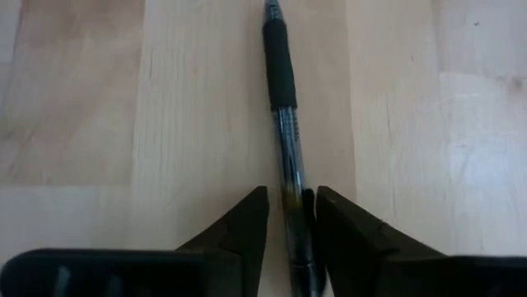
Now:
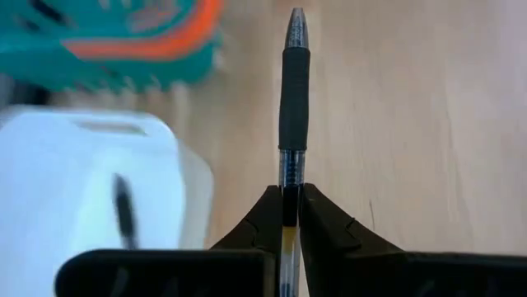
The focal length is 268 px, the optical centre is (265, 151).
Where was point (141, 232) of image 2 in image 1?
out of view
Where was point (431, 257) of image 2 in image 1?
on the gripper
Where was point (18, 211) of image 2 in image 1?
out of view
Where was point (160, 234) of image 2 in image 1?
out of view
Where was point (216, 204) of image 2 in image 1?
out of view
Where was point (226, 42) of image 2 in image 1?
out of view
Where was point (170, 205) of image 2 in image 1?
out of view
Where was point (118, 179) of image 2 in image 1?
out of view
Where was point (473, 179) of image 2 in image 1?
out of view
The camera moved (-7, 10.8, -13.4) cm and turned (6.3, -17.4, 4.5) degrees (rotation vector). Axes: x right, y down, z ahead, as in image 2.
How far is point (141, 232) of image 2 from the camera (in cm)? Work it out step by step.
In image 1: out of view, so can't triangulate
Depth: about 22.3 cm
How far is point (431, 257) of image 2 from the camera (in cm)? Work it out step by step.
In image 1: it moves with the camera, so can't triangulate
Depth: about 3.5 cm
